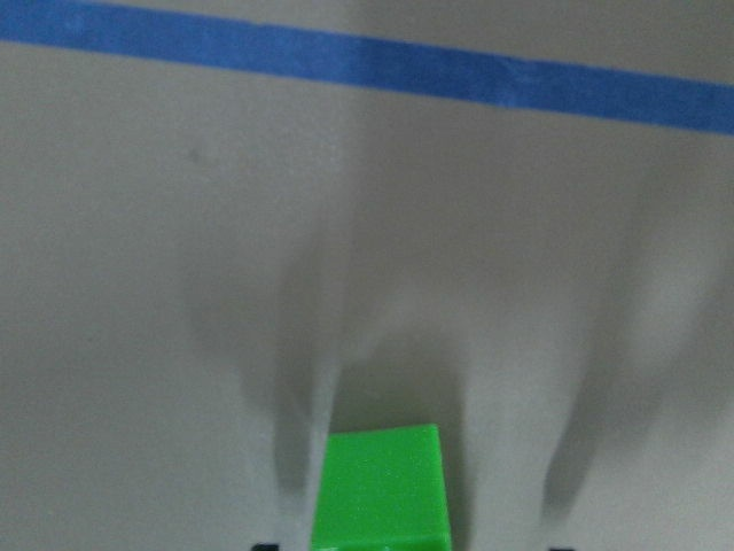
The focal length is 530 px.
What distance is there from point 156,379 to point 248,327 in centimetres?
3.2

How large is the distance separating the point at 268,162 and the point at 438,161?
39 mm

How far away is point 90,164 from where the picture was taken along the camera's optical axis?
125 millimetres

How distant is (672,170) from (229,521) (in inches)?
6.20

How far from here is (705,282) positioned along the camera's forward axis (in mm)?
131

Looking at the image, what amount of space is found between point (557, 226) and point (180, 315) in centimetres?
9.8

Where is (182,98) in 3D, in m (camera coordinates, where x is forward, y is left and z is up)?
(0.119, 0.041, 0.039)

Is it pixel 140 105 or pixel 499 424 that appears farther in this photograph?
pixel 499 424

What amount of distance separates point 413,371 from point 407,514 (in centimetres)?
3.7

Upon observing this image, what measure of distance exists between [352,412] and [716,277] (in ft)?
0.326

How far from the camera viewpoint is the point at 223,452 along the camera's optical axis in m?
0.155

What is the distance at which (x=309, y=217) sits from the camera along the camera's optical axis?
0.128 metres

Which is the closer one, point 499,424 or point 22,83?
point 22,83

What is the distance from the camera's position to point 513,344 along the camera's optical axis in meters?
0.139

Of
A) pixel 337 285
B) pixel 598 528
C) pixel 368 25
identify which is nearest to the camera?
pixel 368 25

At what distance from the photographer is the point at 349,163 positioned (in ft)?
0.403

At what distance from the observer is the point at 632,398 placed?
144mm

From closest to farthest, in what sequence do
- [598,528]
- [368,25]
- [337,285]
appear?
[368,25] → [337,285] → [598,528]

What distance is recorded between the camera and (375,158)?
122 millimetres

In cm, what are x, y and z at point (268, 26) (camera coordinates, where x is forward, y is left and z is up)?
(11.2, 2.1, 5.2)

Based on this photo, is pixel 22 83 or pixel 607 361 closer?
pixel 22 83

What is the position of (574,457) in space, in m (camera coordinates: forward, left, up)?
(0.152, -0.059, -0.052)

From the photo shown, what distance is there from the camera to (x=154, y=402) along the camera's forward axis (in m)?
0.149
